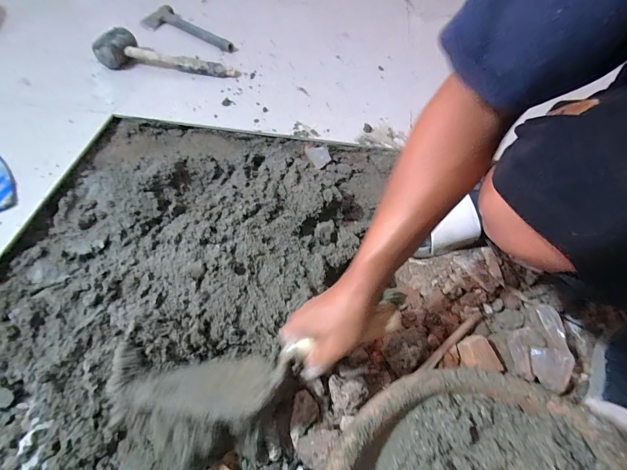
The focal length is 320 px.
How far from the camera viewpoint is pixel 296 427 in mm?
390

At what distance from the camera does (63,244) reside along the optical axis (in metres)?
0.494

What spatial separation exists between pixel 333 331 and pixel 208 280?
20.4 cm

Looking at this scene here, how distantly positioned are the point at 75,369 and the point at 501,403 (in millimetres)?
470

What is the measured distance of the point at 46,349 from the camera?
417mm

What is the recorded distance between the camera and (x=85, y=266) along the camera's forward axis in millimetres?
485

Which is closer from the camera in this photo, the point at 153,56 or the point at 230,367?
the point at 230,367

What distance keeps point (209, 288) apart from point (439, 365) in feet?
1.082

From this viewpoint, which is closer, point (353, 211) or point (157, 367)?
point (157, 367)

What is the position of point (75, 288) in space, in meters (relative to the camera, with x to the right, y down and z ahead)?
(-0.337, 0.076, 0.453)

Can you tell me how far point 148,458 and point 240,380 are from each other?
134 millimetres

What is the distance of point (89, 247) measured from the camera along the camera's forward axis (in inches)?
19.40

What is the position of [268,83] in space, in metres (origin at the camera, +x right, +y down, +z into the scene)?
(-0.102, -0.341, 0.720)

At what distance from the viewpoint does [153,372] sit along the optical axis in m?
0.371

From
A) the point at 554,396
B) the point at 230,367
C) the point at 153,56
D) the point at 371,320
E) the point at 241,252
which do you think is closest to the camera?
the point at 554,396

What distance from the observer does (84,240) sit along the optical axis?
1.641 feet

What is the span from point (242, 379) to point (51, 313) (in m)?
0.287

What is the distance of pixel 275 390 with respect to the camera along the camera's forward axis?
347 millimetres

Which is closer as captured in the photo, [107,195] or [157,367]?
[157,367]

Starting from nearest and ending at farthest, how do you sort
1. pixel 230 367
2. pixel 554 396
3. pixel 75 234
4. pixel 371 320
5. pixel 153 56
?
1. pixel 554 396
2. pixel 371 320
3. pixel 230 367
4. pixel 75 234
5. pixel 153 56

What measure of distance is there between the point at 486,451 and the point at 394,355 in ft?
0.663

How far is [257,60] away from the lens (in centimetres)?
76.8

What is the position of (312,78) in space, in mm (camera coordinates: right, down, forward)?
(-3, -361, 735)
